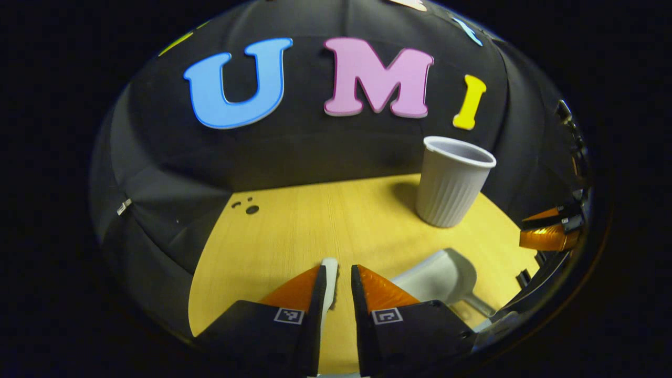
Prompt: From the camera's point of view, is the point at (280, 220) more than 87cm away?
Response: No

